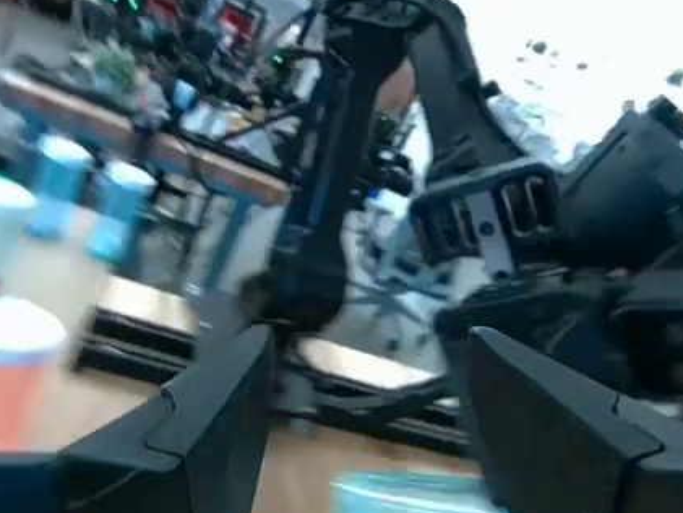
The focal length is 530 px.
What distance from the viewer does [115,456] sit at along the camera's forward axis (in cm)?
5.5

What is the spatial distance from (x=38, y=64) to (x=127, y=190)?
55.52 inches

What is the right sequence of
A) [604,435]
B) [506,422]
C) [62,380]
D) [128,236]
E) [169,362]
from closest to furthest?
[604,435]
[506,422]
[128,236]
[62,380]
[169,362]

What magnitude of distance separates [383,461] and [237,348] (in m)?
0.482

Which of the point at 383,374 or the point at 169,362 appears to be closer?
the point at 169,362

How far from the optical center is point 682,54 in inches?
106.29

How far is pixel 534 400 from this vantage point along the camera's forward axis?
79 mm

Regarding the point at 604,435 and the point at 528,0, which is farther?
the point at 528,0

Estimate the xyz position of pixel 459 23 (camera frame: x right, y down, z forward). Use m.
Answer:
(0.090, -0.177, 0.402)

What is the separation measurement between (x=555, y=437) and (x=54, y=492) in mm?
64

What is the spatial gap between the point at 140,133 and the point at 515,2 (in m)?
2.621

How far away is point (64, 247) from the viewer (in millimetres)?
338

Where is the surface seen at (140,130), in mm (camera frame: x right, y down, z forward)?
(-523, -326, 1355)

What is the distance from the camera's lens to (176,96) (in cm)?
125.2

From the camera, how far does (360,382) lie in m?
0.606

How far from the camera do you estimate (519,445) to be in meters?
0.084

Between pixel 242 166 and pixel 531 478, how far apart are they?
1460mm

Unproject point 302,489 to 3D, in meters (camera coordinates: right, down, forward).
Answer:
(-0.033, 0.199, 0.445)

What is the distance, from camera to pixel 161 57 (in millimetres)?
1796

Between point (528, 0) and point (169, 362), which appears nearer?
point (169, 362)

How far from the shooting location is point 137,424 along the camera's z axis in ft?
0.209

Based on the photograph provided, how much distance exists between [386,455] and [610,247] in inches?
14.47

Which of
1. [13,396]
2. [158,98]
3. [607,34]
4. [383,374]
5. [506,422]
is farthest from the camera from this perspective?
[607,34]
